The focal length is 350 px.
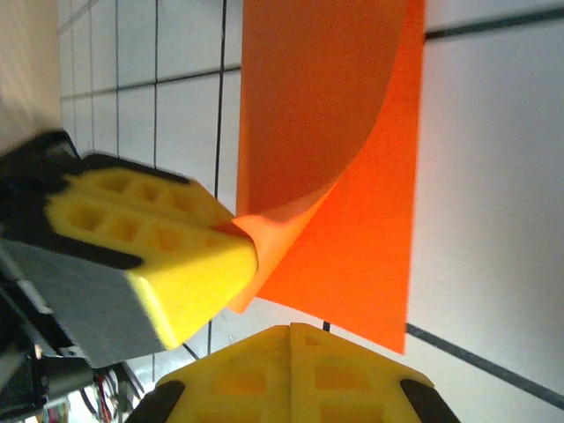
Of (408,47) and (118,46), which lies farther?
(118,46)

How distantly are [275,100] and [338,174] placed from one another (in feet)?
0.184

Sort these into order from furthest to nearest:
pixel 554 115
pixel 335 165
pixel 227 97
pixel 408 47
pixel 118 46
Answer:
pixel 118 46, pixel 227 97, pixel 335 165, pixel 408 47, pixel 554 115

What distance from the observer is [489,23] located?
9.9cm

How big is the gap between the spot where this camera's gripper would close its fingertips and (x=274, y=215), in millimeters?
41

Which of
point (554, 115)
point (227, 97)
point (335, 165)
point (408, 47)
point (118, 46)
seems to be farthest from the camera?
point (118, 46)

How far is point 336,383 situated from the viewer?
7.2cm

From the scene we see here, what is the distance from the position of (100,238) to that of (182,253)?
0.077 ft

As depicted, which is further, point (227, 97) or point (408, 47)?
point (227, 97)

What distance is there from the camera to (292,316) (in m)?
0.175

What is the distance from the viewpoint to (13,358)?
11.9cm

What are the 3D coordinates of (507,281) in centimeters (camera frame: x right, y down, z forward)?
(6.6, 1.9, 10.1)

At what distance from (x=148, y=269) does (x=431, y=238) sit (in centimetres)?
9.0

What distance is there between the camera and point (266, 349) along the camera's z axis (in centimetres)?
7.6

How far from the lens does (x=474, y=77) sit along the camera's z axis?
0.340 ft

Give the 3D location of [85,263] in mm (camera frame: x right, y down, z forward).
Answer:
(-51, 13, 90)

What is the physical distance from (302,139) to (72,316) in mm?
112

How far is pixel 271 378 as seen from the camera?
64 mm

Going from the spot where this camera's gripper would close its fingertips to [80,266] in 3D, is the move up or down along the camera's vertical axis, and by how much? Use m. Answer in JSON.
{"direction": "up", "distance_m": 0.021}

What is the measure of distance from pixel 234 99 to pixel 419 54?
111 mm

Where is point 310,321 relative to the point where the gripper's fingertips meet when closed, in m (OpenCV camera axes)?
(0.012, 0.016, 0.072)

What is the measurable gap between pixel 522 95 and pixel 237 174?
0.140 meters

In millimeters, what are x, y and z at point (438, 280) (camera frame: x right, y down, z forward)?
(53, 22, 117)

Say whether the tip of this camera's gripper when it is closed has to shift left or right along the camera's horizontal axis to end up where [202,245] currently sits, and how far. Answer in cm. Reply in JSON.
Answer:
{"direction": "left", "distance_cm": 2.6}

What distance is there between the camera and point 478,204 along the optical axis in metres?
0.105

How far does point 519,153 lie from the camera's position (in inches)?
3.79

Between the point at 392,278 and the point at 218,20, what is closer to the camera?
the point at 392,278
